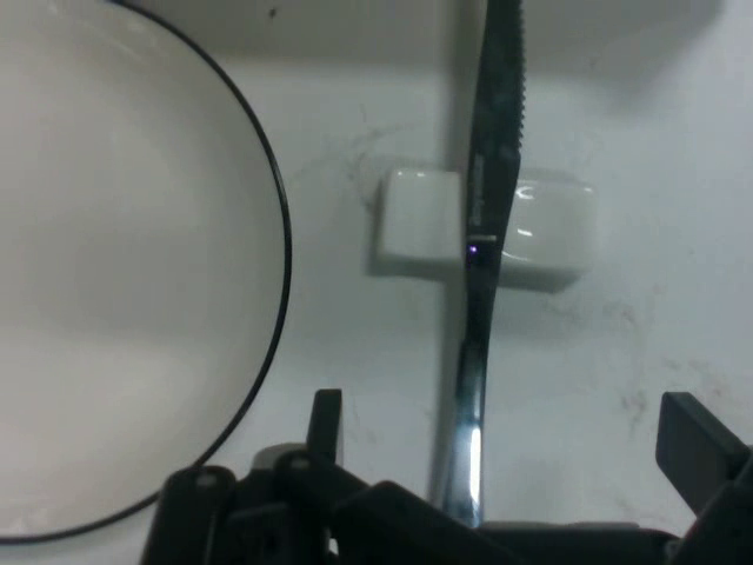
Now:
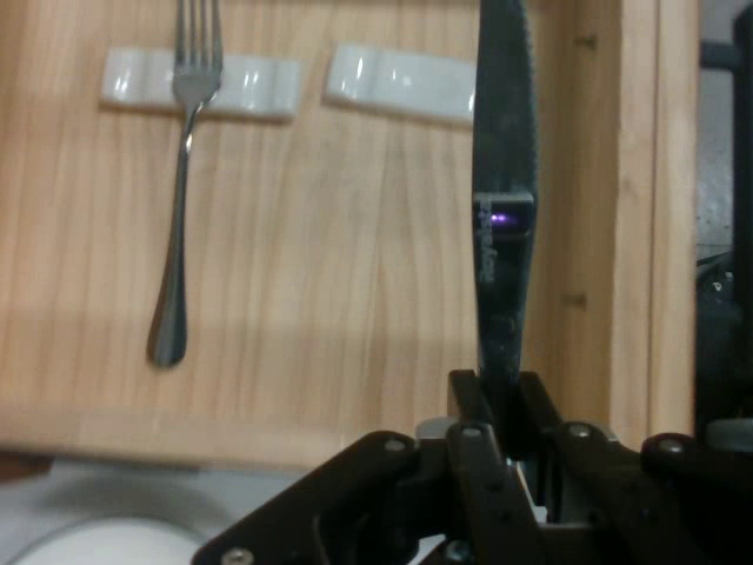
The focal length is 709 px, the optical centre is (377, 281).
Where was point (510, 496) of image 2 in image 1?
on the gripper
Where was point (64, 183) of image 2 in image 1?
out of view
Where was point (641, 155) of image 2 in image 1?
out of view
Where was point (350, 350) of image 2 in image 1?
out of view
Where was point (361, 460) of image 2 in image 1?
on the gripper
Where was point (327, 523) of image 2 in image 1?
on the gripper
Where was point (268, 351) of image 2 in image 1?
out of view
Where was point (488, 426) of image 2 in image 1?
on the gripper
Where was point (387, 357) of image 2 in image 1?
out of view
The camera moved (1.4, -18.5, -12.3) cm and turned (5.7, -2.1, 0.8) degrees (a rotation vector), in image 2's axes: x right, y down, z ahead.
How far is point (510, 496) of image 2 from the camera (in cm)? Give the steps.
In image 1: it moves with the camera, so can't triangulate
Estimated depth: about 10.9 cm
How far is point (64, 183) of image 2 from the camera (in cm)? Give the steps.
In image 1: out of view, so can't triangulate
Estimated depth: about 42.3 cm
